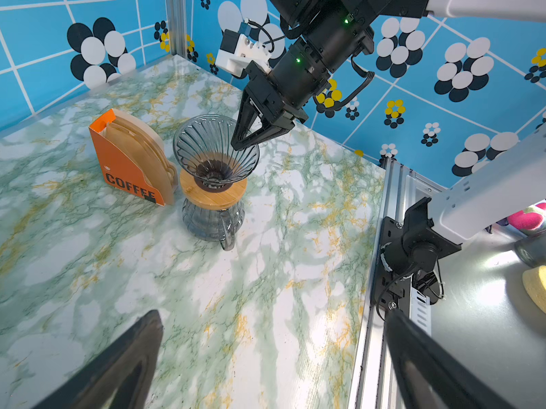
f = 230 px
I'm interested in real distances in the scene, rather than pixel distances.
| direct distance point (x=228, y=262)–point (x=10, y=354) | 0.268 m |
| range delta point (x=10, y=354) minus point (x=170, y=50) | -0.415 m |
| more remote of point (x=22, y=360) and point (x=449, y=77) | point (x=449, y=77) |
